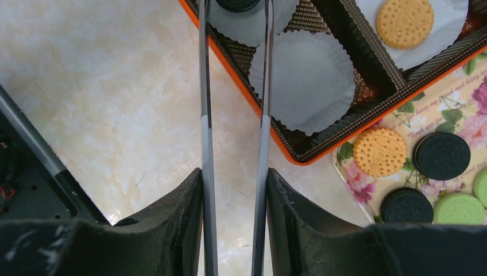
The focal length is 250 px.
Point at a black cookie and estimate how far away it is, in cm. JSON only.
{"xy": [441, 149], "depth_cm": 22.7}
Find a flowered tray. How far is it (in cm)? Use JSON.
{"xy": [447, 109], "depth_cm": 23.5}
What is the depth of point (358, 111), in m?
0.221
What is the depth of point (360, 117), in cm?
20.2
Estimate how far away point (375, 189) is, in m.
0.247
